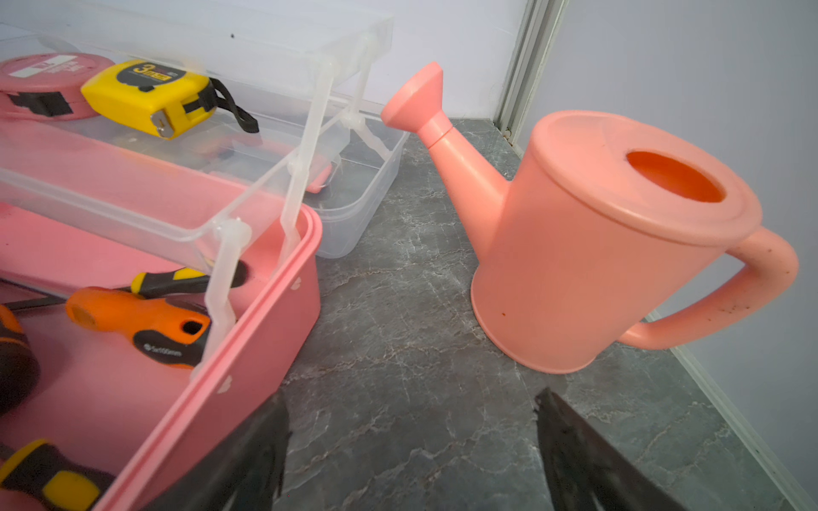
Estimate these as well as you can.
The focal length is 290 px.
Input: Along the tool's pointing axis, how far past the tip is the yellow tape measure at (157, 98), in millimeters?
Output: Approx. 122 mm.
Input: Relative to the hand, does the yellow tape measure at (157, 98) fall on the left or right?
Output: Left.
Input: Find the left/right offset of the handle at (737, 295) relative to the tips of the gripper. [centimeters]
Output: 15.4 cm right.
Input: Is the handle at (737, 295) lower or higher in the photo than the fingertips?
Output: Higher.
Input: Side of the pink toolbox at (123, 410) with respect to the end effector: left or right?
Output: Left.
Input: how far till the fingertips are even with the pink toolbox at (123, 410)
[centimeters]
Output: Approx. 3.5 cm.
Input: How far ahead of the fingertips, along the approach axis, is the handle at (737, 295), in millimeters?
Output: Approx. 51 mm.
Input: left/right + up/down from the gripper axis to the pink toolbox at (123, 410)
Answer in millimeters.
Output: 150 mm left, 49 mm down.
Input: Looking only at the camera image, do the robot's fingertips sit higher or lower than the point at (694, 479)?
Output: Higher.
